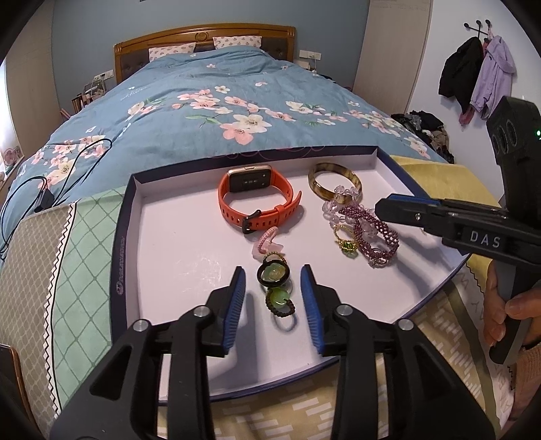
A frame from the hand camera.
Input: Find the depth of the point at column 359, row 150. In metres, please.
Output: 0.243 metres from the camera.
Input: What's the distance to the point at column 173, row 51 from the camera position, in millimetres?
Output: Its depth is about 1214 millimetres.
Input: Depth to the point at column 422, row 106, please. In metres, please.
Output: Approximately 1.278 metres.
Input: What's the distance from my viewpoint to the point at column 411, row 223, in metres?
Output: Around 0.129 metres.
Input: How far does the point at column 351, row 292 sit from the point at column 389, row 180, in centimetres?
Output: approx 17.3 centimetres
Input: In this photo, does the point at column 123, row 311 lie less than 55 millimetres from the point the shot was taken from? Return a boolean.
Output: false
